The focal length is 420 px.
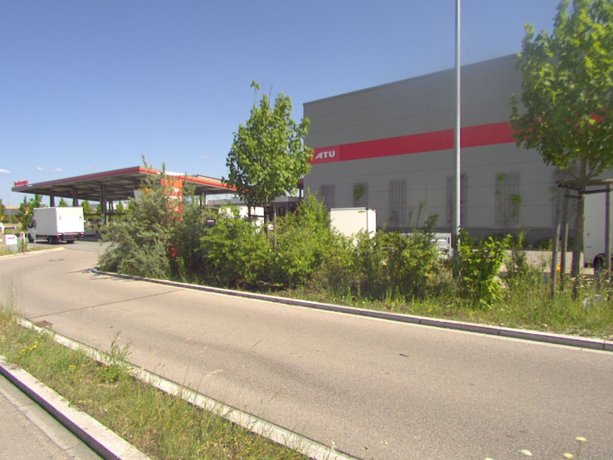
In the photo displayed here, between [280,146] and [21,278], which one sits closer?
[280,146]

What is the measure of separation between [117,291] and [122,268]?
144 inches

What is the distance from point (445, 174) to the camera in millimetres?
23408

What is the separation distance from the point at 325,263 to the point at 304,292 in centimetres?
139

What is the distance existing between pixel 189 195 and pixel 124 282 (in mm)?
3491

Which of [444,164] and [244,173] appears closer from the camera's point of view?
[244,173]

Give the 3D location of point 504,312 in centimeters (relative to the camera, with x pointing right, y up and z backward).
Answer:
(305, -125, -687)

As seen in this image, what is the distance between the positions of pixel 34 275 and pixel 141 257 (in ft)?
20.9

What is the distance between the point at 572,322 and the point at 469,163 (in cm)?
1774

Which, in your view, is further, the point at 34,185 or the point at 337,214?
the point at 34,185

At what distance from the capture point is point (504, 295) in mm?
7195

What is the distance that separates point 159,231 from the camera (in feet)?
42.1

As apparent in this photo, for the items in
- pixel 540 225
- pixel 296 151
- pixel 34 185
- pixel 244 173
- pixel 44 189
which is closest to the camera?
pixel 244 173

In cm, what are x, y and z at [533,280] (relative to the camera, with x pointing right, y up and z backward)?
(390, -85, -773)

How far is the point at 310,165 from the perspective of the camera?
1193 centimetres

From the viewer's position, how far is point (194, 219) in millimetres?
13584

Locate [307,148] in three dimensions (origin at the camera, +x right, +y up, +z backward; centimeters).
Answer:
(0, 221, -1196)

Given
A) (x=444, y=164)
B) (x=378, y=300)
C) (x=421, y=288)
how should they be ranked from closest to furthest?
1. (x=378, y=300)
2. (x=421, y=288)
3. (x=444, y=164)

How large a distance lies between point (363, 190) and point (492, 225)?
296 inches

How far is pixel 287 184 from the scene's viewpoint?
1116cm

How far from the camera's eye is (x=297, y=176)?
478 inches

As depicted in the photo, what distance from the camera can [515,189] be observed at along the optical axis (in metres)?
21.4

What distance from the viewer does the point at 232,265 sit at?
36.5ft
